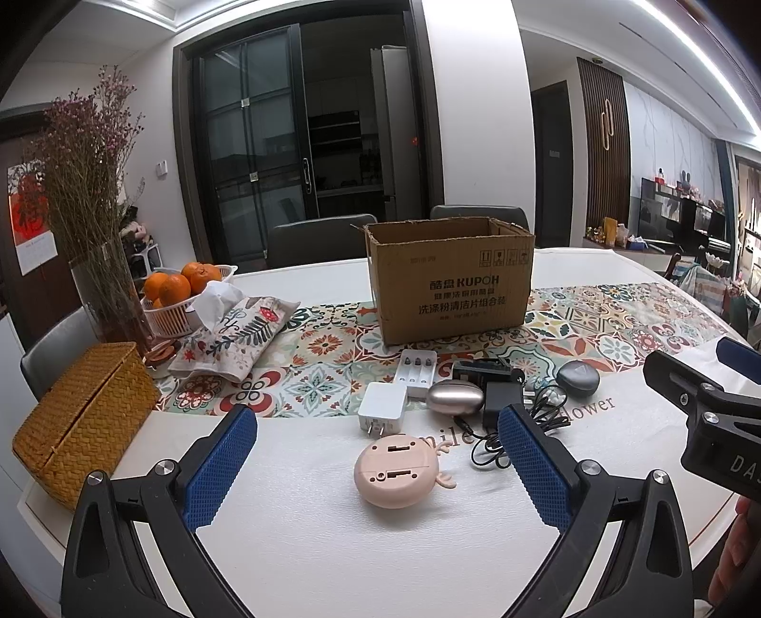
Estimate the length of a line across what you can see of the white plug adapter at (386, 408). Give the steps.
Physical span ≈ 4.6 cm
Edges: (360, 404), (404, 412)
Apparent span = √((404 - 360)² + (412 - 404)²) = 45 px
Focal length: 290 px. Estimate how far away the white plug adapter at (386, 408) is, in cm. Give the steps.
Depth = focal length · physical span / apparent span = 290 · 4.6 / 45 = 29.6 cm
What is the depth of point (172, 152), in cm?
124.5
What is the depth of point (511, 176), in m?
1.413
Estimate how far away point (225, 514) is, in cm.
20.2
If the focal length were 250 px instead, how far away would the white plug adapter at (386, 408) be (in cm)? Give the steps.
Depth = focal length · physical span / apparent span = 250 · 4.6 / 45 = 25.6 cm
